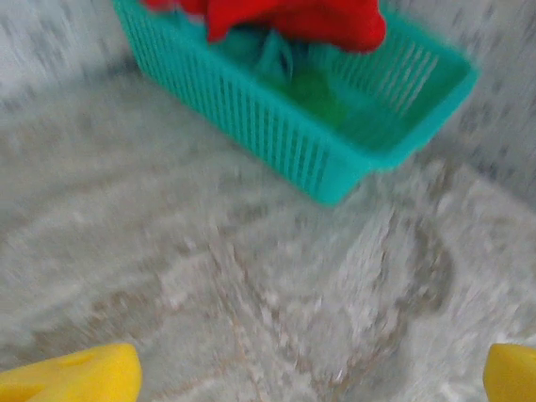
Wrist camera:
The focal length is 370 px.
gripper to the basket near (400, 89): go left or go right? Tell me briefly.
Looks like right.

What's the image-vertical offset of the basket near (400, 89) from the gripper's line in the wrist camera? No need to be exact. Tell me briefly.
A correction of 27 mm up.

